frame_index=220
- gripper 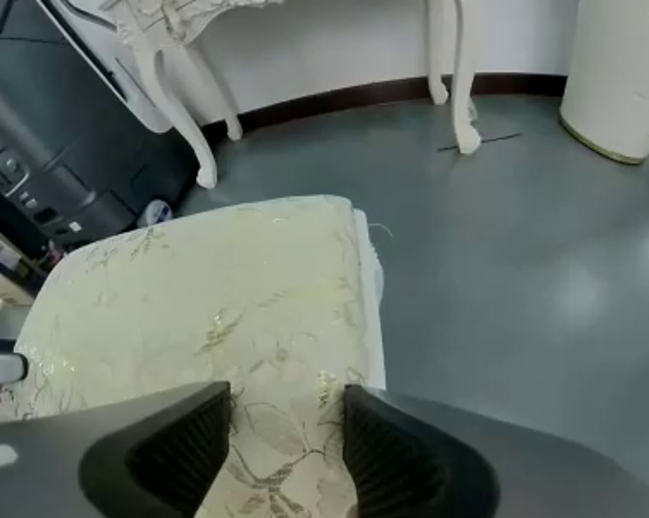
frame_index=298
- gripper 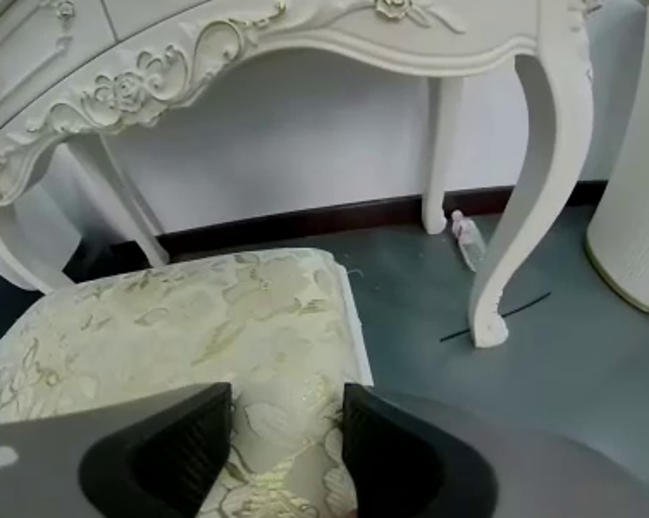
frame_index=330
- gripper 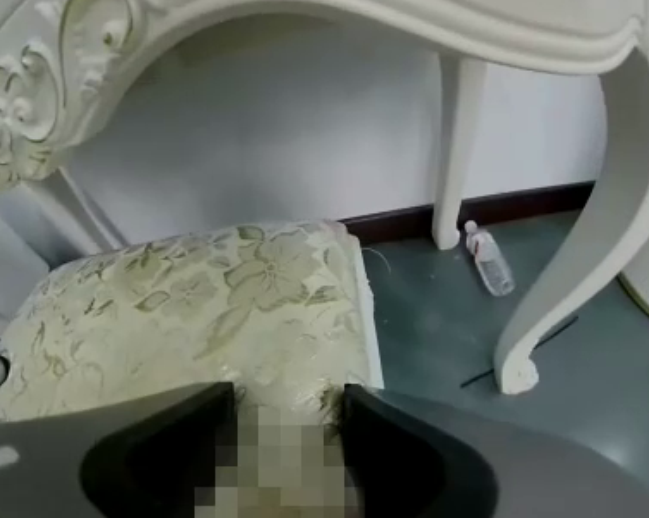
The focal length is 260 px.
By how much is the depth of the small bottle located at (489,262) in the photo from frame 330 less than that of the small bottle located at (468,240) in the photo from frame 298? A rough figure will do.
111 mm
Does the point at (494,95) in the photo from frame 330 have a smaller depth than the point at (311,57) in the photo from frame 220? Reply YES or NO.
YES
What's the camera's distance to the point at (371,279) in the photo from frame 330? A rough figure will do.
665 mm
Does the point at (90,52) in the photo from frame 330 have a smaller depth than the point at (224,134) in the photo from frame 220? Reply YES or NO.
YES
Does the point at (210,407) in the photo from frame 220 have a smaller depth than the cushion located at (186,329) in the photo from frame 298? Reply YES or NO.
YES
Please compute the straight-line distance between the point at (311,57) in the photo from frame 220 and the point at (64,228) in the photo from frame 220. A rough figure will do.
1184 mm
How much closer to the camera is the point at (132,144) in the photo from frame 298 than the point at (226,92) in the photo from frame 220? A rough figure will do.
452 mm
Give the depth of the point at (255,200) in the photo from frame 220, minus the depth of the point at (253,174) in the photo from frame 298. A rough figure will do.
158 mm
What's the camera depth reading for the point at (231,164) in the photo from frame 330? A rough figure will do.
541 mm
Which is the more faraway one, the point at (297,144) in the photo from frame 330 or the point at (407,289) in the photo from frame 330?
the point at (407,289) in the photo from frame 330
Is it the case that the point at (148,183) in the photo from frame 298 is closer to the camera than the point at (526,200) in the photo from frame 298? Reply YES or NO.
NO
